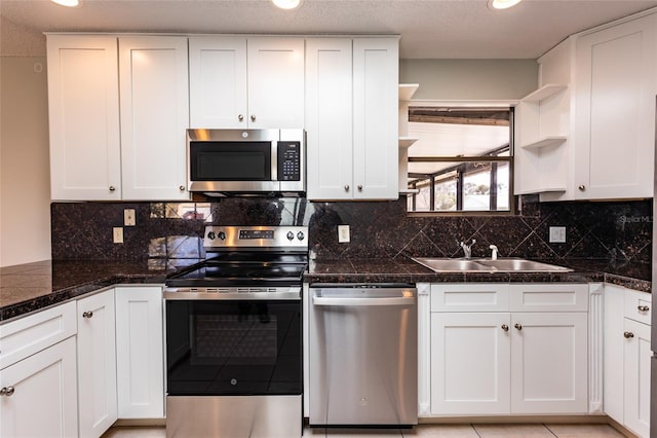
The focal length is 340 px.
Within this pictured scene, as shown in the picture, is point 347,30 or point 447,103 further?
point 447,103

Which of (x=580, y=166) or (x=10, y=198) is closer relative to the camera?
(x=580, y=166)

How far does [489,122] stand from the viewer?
2516 millimetres

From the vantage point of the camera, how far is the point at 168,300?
176cm

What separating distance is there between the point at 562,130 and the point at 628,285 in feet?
3.29

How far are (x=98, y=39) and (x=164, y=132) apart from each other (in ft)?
2.24

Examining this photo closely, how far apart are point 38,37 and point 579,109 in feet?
11.2

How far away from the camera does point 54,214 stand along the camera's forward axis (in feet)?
7.86

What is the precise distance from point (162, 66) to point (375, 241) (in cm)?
177

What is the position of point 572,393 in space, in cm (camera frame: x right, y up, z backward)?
(134, -95, -185)

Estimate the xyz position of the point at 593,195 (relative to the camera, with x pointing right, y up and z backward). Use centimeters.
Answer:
(160, 14, -203)

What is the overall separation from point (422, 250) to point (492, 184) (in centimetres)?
74

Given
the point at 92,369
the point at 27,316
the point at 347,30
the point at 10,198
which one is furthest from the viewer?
the point at 10,198

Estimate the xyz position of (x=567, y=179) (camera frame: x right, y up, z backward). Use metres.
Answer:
(1.49, 0.25, -2.09)

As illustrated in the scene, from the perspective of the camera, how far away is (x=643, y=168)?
6.09ft

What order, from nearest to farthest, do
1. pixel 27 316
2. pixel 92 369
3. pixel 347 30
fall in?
pixel 27 316, pixel 92 369, pixel 347 30

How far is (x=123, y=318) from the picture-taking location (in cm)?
180

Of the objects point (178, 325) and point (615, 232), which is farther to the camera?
point (615, 232)

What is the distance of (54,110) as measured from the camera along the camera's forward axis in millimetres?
2053

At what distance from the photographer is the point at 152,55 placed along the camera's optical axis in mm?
2051

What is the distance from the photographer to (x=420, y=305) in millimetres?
1831

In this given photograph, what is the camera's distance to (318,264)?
2.16 m

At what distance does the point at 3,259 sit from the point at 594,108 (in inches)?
159
